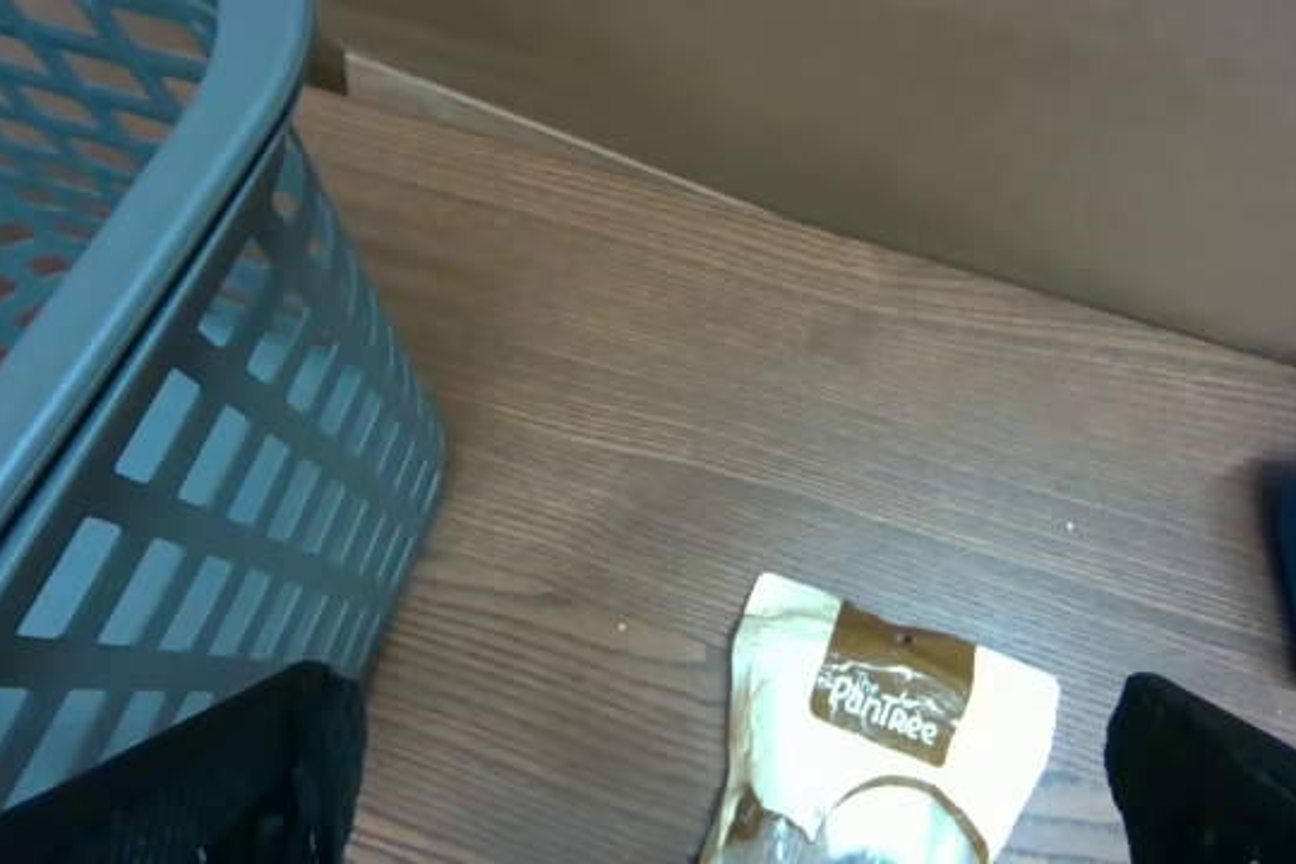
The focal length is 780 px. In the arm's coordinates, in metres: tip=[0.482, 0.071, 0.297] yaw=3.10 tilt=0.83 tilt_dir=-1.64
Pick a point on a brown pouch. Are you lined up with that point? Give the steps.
Brown pouch: pixel (894, 721)
Spot straight below the gripper: (703, 734)
Offset right in the picture ≈ 0.088 m
Offset up in the picture ≈ 0.006 m
Picture right, in the arm's axes = (cos(yaw), sin(yaw)) = (cos(3.10), sin(3.10)) = (-0.999, 0.042)
Picture up, in the arm's axes = (-sin(yaw), cos(yaw)) = (-0.042, -0.999)
Move = offset right × picture right + offset up × picture up = 0.088 × (-0.999, 0.042) + 0.006 × (-0.042, -0.999) = (-0.088, -0.002) m
Goal = tip + move = (0.482, 0.071) + (-0.088, -0.002) = (0.394, 0.069) m
Length of the move = √((-0.088)² + (-0.002)²) = 0.088 m
Lined up (within 0.02 m)? 0.088 ≥ 0.02, so no
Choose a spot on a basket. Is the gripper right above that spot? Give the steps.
Basket: pixel (200, 430)
Spot straight below the gripper: (703, 734)
Offset right in the picture ≈ -0.124 m
Offset up in the picture ≈ 0.064 m
Picture right, in the arm's axes = (cos(yaw), sin(yaw)) = (cos(3.10), sin(3.10)) = (-0.999, 0.042)
Picture up, in the arm's axes = (-sin(yaw), cos(yaw)) = (-0.042, -0.999)
Move = offset right × picture right + offset up × picture up = -0.124 × (-0.999, 0.042) + 0.064 × (-0.042, -0.999) = (0.121, -0.069) m
Goal = tip + move = (0.482, 0.071) + (0.121, -0.069) = (0.603, 0.002) m
Length of the move = √(0.121² + (-0.069)²) = 0.139 m
Lined up (within 0.02 m)? 0.139 ≥ 0.02, so no
